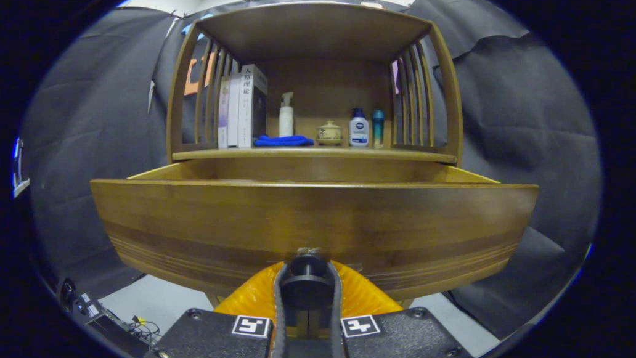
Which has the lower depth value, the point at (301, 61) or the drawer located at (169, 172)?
the drawer located at (169, 172)
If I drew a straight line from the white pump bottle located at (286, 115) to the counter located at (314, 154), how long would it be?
about 34.6 cm
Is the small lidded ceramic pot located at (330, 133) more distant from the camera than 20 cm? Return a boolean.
true
